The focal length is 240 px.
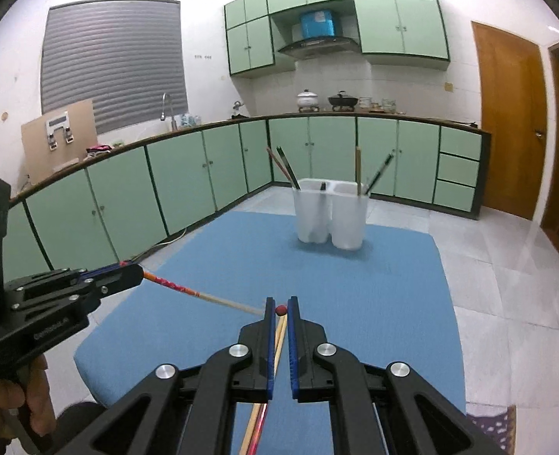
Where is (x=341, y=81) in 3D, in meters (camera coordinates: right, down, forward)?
(0.666, -1.614, 2.191)

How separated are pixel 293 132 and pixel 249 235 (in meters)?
1.941

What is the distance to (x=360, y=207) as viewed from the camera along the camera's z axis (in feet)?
1.406

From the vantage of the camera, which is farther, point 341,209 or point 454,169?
point 454,169

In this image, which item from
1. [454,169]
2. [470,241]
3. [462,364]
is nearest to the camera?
[462,364]

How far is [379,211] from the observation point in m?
1.832

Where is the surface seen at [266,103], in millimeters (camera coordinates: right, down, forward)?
(-163, -1613, 2796)

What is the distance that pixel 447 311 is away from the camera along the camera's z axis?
0.959 feet

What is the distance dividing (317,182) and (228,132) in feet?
5.500

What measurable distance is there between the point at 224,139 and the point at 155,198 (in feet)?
2.559

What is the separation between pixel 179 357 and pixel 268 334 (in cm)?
26.2

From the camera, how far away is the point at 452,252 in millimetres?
1220

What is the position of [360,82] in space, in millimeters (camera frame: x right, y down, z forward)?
(847, -1559, 2089)

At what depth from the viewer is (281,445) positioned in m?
0.165

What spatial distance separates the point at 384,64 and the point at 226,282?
2560mm

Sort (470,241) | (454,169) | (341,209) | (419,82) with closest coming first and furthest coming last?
(341,209)
(470,241)
(454,169)
(419,82)

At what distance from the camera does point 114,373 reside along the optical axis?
9.14 inches

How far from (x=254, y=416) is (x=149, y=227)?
155.8 cm

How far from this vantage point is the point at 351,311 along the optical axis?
0.327 metres

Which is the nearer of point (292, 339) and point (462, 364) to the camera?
point (292, 339)

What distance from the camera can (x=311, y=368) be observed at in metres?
0.074

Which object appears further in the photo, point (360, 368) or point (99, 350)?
point (99, 350)

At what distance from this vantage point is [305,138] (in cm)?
219.3
